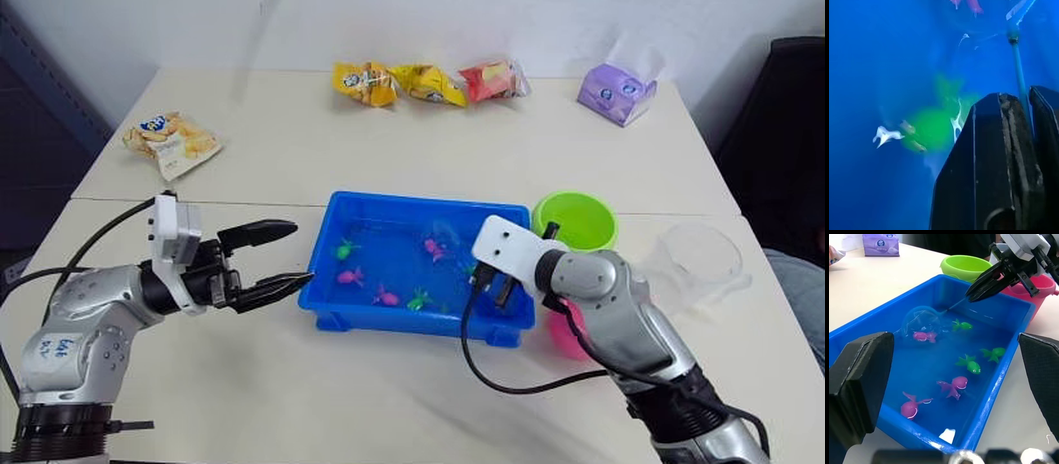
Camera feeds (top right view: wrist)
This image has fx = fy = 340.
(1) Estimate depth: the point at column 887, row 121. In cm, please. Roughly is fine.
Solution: 15 centimetres or so.
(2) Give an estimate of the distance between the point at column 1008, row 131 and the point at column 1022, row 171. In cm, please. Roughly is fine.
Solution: Close to 1 centimetre.
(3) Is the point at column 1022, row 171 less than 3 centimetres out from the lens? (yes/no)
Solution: no
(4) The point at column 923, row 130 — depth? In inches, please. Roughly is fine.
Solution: The depth is 6 inches.
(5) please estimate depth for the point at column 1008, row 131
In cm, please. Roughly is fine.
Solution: 7 centimetres.
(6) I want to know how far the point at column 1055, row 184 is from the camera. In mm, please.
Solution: Estimated at 61 millimetres.
